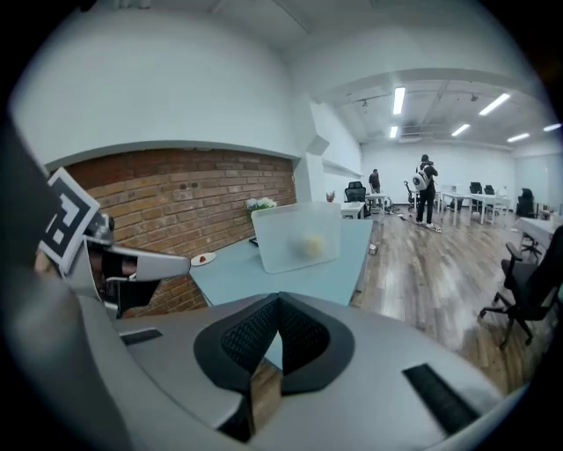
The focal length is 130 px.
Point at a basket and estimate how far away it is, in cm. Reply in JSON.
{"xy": [297, 235], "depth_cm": 47.2}
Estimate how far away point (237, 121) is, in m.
0.736
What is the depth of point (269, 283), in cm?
44.8
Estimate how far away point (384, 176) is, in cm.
402.4
